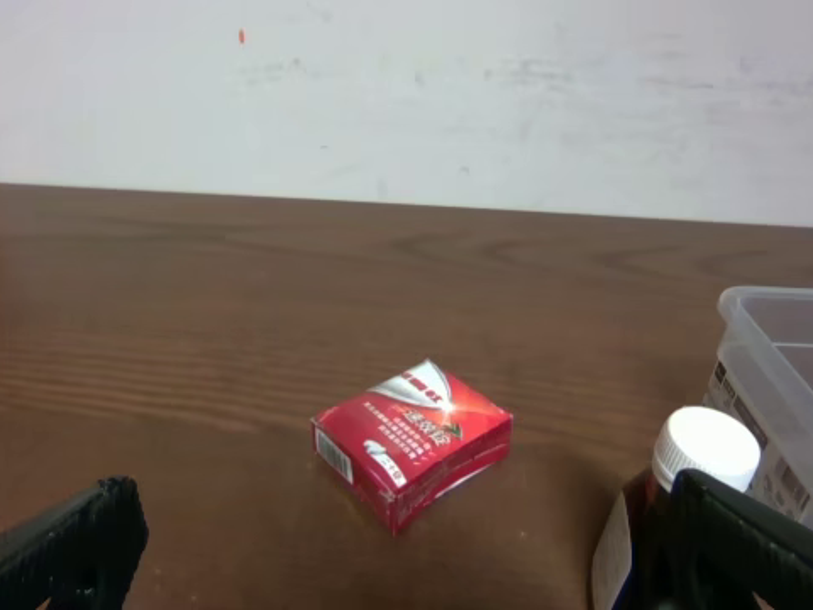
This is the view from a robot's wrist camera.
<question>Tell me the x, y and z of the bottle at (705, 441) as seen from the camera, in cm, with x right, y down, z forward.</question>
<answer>(10.5, 4.5, 18.3)</answer>
